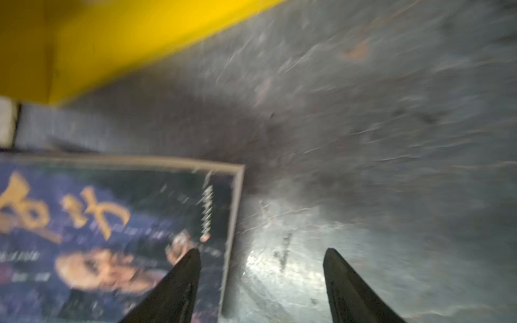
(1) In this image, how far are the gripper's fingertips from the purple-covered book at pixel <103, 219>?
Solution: about 113 millimeters
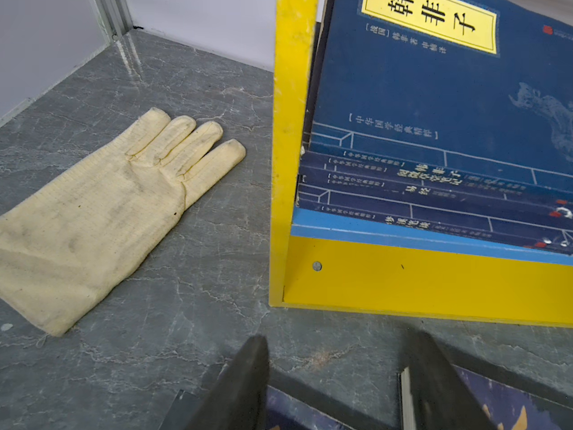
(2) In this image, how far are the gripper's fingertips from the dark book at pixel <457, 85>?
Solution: about 153 millimeters
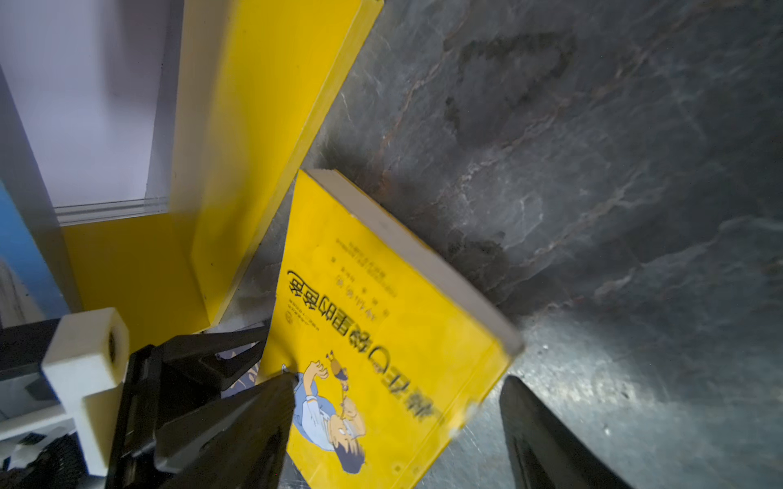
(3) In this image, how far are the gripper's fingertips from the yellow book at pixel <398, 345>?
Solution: about 40 millimeters
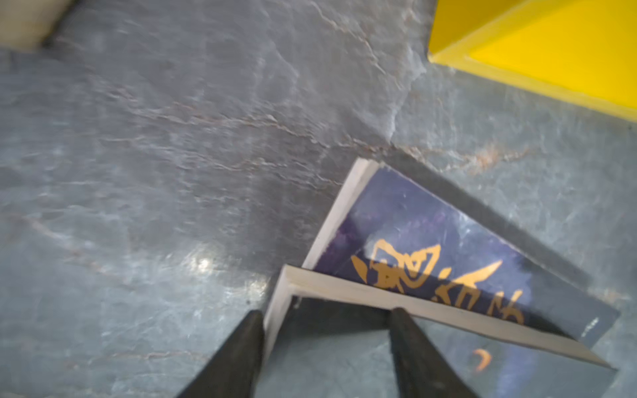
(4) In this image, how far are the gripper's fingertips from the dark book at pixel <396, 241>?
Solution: about 51 millimeters
